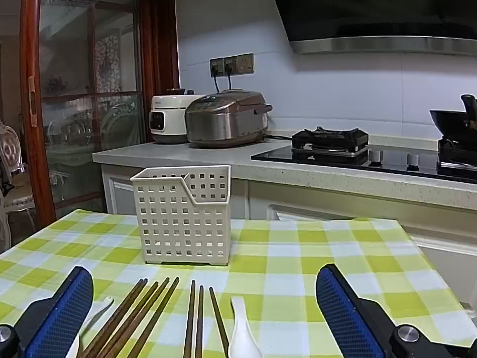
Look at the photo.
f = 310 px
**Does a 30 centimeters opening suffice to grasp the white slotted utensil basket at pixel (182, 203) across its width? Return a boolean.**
True

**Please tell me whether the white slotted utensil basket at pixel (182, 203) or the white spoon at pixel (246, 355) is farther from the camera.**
The white slotted utensil basket

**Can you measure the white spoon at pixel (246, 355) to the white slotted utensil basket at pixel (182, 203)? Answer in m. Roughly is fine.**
0.25 meters

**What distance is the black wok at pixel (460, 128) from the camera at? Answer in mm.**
595 millimeters

